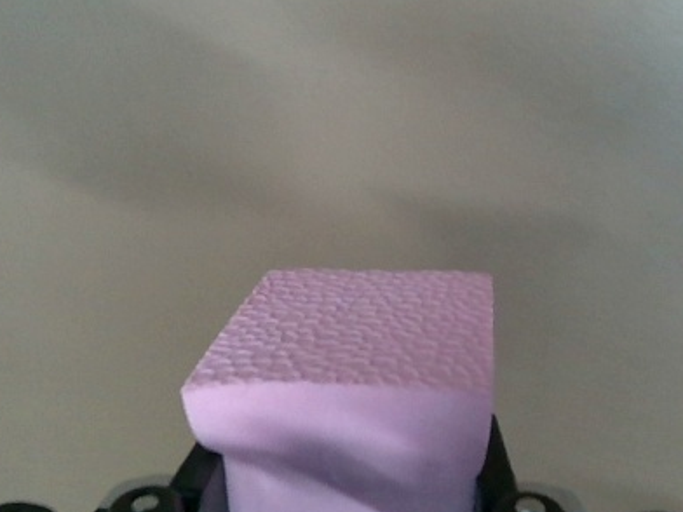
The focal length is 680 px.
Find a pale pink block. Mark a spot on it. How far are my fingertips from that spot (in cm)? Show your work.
Where the fingertips would meet: at (355, 466), depth ≈ 16.4 cm
Pale pink block: at (340, 394), depth ≈ 12.6 cm
Forward = object depth - fingertip depth = 12.6 - 16.4 = -3.8 cm
Right of the fingertips ≈ 0.0 cm
Down from the fingertips ≈ -2.8 cm
Total distance = sqrt(forward^2 + right^2 + down^2) = sqrt((-3.8)^2 + 0.0^2 + (-2.8)^2) = 4.7 cm
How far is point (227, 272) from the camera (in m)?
0.321
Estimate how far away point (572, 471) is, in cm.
38.3
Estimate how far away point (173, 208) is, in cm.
30.6
